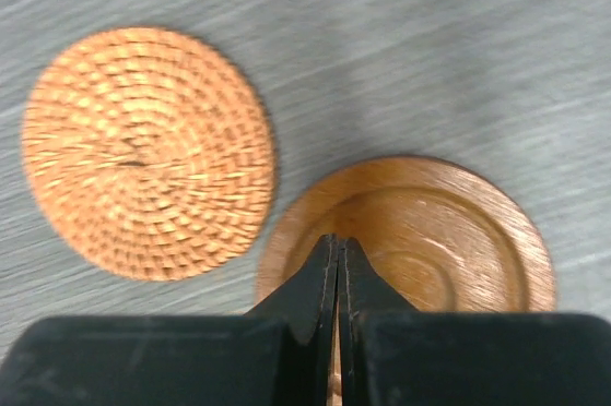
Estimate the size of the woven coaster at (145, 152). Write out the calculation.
Real span ≈ 9.8 cm
Edge pixels: (114, 29), (183, 278)
Apparent span = sqrt((183 - 114)^2 + (278 - 29)^2) = 258 px
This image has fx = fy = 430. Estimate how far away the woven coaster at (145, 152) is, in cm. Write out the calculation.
Depth = focal length * real span / apparent span = 430 * 9.8 / 258 = 16.3 cm
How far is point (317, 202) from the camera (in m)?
0.153
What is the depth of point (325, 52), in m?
0.152
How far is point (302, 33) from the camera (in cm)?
15.1
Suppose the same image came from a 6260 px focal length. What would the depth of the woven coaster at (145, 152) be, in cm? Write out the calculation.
Depth = focal length * real span / apparent span = 6260 * 9.8 / 258 = 237.8 cm
